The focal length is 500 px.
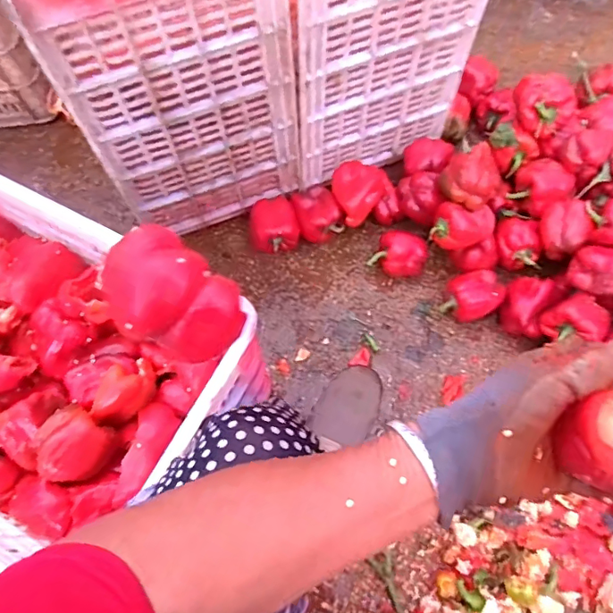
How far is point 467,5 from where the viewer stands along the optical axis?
70.8cm

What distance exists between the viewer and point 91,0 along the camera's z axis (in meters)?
0.515

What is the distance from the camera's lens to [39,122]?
1054mm

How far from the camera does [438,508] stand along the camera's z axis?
0.946 ft

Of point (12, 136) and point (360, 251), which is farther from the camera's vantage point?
point (12, 136)

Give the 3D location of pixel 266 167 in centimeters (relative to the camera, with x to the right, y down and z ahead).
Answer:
(-6.8, -23.8, 85.7)

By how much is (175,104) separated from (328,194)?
0.315 meters

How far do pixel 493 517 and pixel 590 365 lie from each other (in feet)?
1.802

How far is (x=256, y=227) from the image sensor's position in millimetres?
875

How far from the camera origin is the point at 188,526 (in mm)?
266

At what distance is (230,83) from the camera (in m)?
0.672

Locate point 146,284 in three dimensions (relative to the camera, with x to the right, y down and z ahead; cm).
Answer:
(-10.3, -1.4, 32.2)

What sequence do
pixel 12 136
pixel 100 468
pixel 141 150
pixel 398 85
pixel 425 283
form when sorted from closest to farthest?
pixel 100 468
pixel 141 150
pixel 398 85
pixel 425 283
pixel 12 136

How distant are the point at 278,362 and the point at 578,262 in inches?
19.84

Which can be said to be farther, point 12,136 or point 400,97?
point 12,136

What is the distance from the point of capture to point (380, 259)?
0.893 meters

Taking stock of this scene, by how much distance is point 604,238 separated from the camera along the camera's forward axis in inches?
29.17

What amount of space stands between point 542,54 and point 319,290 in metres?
0.780

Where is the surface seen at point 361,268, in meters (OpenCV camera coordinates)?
(0.101, -0.070, 0.916)

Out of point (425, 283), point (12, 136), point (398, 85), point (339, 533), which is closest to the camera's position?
point (339, 533)

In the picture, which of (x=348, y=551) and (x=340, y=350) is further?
(x=340, y=350)

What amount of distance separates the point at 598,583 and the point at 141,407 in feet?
2.182

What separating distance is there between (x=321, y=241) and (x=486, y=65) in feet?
1.637
